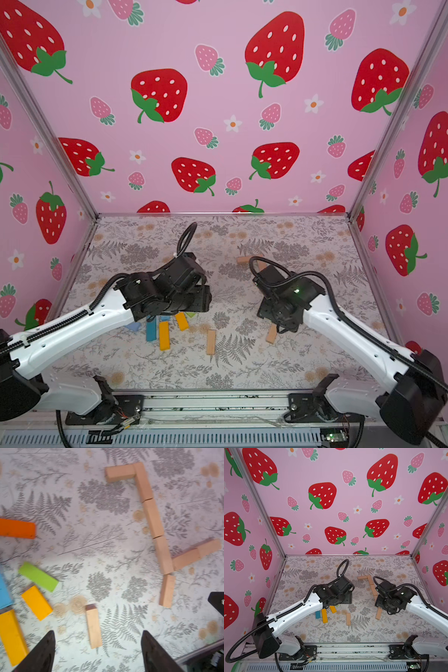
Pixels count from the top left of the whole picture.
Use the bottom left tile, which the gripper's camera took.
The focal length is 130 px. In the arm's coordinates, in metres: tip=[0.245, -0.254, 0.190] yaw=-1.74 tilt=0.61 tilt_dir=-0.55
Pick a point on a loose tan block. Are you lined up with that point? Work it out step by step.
Loose tan block: at (94, 626)
Where the gripper would land, going straight down: (78, 597)
Gap right in the image ≈ 0.033 m
Gap up in the image ≈ -0.056 m
Image right, in the arm's axes = (cos(yaw), sin(yaw)) = (cos(-1.74), sin(-1.74)) = (-0.168, -0.986)
Image up, in the arm's axes = (-sin(yaw), cos(yaw)) = (0.986, -0.168)
Move = gap right * image right + gap up * image up = 0.033 * (-0.168, -0.986) + (-0.056) * (0.986, -0.168) = (-0.061, -0.023) m
Target = tip + move = (0.245, -0.254) + (-0.061, -0.023) = (0.184, -0.277) m
Distance to move = sqrt((-0.061)^2 + (-0.023)^2) = 0.065 m
Lined up (within 0.02 m)? 0.065 >= 0.02, so no
